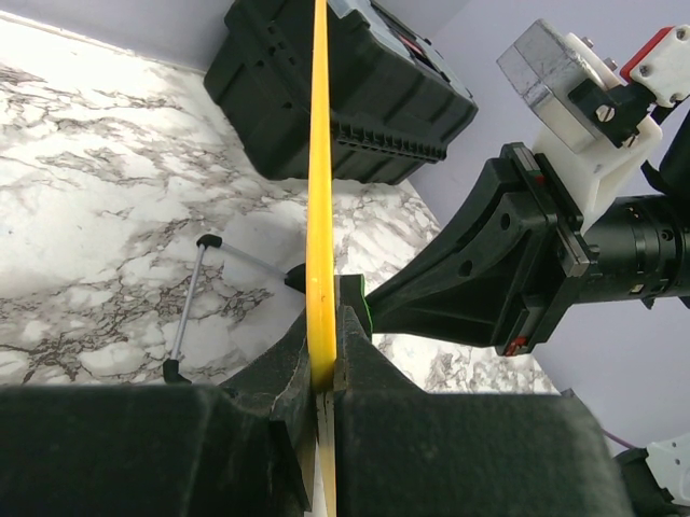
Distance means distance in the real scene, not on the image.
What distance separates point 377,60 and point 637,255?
0.336 m

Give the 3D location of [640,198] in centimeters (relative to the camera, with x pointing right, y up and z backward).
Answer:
(15.3, 3.4, -21.8)

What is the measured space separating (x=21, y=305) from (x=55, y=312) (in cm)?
1.9

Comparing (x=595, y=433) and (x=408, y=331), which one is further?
(x=408, y=331)

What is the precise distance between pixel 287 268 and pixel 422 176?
550 mm

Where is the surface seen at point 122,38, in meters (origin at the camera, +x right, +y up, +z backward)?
(-0.258, 0.258, -0.478)

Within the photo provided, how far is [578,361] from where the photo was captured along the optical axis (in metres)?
0.821

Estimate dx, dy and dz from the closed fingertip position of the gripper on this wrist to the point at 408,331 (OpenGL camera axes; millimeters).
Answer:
(43, -22, -106)

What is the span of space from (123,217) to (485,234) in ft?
0.953

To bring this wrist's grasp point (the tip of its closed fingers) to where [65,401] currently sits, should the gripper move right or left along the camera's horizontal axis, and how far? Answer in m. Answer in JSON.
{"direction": "left", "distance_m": 0.018}

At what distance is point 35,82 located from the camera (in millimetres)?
362

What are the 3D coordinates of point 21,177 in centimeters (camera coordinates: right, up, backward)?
(-23.8, 6.3, -30.4)

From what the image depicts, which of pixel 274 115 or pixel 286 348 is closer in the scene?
pixel 286 348

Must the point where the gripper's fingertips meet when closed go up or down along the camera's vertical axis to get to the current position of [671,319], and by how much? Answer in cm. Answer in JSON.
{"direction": "down", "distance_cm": 7.9}

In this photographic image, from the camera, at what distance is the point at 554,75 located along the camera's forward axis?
0.151 metres

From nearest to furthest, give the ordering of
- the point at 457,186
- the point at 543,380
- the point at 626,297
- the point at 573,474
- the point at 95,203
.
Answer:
1. the point at 573,474
2. the point at 626,297
3. the point at 95,203
4. the point at 543,380
5. the point at 457,186

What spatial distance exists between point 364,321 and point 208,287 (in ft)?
0.603

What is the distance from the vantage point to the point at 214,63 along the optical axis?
0.529 metres

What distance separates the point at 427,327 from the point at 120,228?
255mm

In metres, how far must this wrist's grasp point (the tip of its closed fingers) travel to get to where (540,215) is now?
0.103

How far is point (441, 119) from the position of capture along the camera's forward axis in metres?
0.661

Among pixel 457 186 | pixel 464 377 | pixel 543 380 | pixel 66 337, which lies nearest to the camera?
pixel 66 337

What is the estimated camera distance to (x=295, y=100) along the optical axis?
1.490 ft

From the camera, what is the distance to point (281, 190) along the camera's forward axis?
53.9 cm

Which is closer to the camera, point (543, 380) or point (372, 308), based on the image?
point (372, 308)

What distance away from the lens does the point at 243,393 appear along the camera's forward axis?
0.075 metres

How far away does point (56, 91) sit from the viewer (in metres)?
0.374
